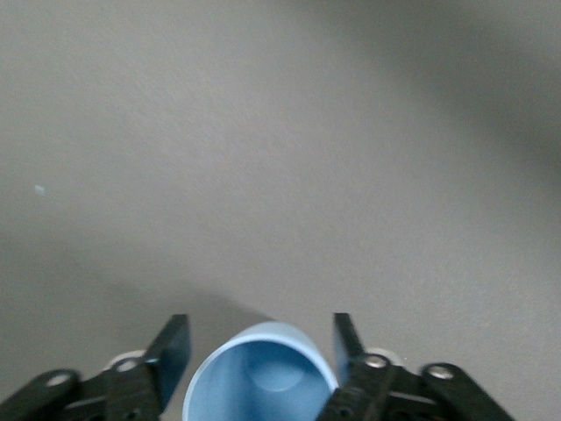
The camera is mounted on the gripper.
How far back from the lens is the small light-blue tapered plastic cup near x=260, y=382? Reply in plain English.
The camera is separated from the small light-blue tapered plastic cup near x=260, y=382 by 265 millimeters.
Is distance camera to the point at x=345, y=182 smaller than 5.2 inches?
no
